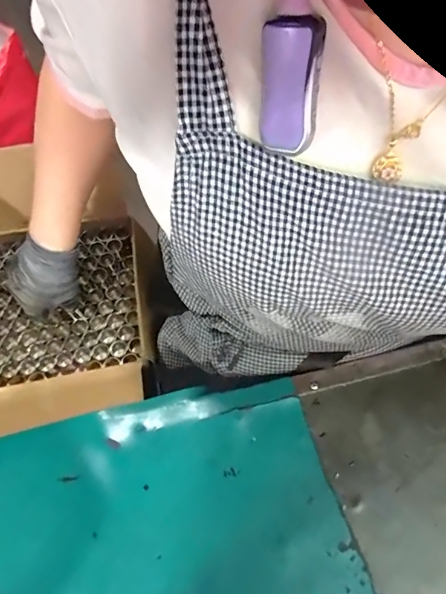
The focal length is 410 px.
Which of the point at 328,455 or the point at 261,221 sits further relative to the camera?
the point at 328,455

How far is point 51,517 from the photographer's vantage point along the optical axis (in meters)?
0.37

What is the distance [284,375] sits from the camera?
42.4 cm

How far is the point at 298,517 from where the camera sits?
0.37 meters

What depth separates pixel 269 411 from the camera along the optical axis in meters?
0.41

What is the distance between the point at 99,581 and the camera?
1.150ft

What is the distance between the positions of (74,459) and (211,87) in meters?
0.35

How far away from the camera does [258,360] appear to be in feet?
1.44

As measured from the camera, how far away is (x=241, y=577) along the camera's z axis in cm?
34.7

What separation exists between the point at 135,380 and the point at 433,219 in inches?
15.91

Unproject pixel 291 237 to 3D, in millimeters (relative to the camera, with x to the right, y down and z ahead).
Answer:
(38, -33, 227)

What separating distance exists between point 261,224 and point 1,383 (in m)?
0.50

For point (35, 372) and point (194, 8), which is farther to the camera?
point (35, 372)

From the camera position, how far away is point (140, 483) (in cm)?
38.2

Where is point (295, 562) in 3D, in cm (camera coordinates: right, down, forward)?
(6.3, 23.3, 35.5)

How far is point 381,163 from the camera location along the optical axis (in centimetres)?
20.4

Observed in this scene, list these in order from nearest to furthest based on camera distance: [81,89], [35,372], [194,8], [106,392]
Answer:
[194,8] → [81,89] → [106,392] → [35,372]

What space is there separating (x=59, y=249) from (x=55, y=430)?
0.662ft

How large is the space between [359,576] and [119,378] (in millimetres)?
330

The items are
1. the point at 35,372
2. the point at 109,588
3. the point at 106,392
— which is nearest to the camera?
the point at 109,588

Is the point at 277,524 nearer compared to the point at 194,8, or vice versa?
the point at 194,8

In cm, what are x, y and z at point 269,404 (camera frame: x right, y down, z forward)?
(4.7, 10.8, 40.9)

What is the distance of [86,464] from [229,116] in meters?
0.34
